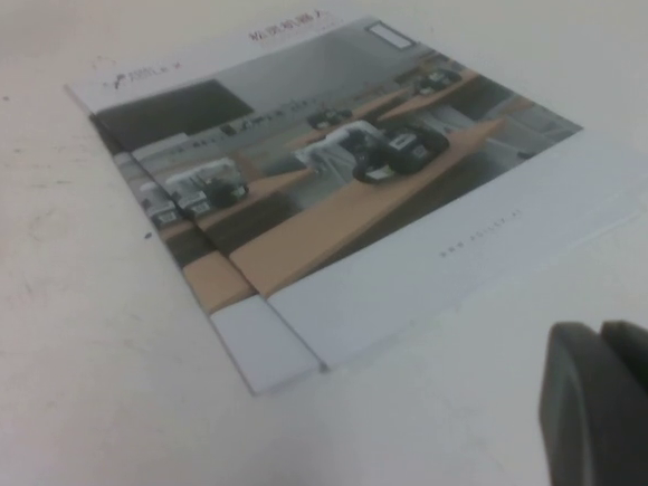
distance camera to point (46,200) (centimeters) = 36.9
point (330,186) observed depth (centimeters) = 37.0
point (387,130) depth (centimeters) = 41.0
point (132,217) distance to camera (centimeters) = 35.6
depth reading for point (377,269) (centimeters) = 31.9
